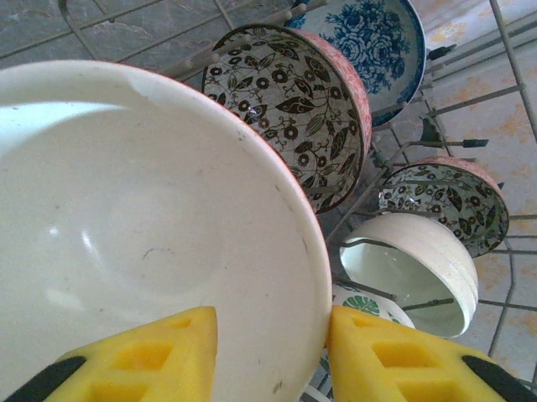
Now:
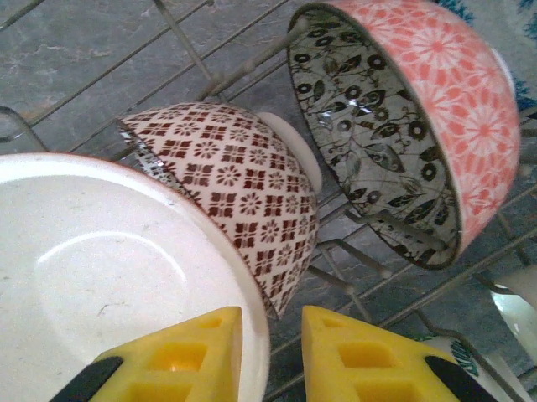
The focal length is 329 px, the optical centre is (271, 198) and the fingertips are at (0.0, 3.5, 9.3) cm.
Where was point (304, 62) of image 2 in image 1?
[216, 75]
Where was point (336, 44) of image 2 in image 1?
[240, 65]
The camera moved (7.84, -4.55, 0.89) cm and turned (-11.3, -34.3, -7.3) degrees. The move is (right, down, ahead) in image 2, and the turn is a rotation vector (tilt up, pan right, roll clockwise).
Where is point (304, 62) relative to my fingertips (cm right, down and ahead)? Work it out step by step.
Match in image 1: (216, 75)
Lens distortion: small
With the camera's turn undone = (216, 75) rotated by (11.3, 34.3, 7.3) degrees = (455, -20)
Shift in x = 455 - 304 = 151 px
Pixels from centre = 455 - 271 = 184 px
Depth = (focal length * move right - pixels from centre * move ahead) / shift = (329 * 7.84 - 184 * 0.89) / 151 = (2579.36 - 163.76) / 151 = 2415.6 / 151 = 16.0 cm
Right of the camera = (x - centre x) * depth / focal length = (304 - 271) * 16.0 / 329 = 1.6 cm
Down from the camera = (y - centre y) * depth / focal length = (62 - 198) * 16.0 / 329 = -6.6 cm
Offset = (right, down, depth) - fingertips = (1.6, -6.6, 16.0) - (0.0, 3.5, 9.3) = (1.6, -10.1, 6.7) cm
Is that point where the fingertips would close? no
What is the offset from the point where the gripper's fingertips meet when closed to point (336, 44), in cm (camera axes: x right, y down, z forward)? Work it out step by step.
Match in image 1: (240, 65)
Lens distortion: small
With the camera's turn undone = (240, 65) rotated by (11.3, 34.3, 7.3) degrees = (492, -40)
Shift in x = 492 - 336 = 156 px
Pixels from centre = 492 - 271 = 221 px
Depth = (focal length * move right - pixels from centre * move ahead) / shift = (329 * 7.84 - 221 * 0.89) / 156 = (2579.36 - 196.69) / 156 = 2382.67 / 156 = 15.3 cm
Right of the camera = (x - centre x) * depth / focal length = (336 - 271) * 15.3 / 329 = 3.0 cm
Down from the camera = (y - centre y) * depth / focal length = (44 - 198) * 15.3 / 329 = -7.2 cm
Offset = (right, down, depth) - fingertips = (3.0, -7.2, 15.3) - (0.0, 3.5, 9.3) = (3.0, -10.7, 6.0) cm
Is that point where the fingertips would close? no
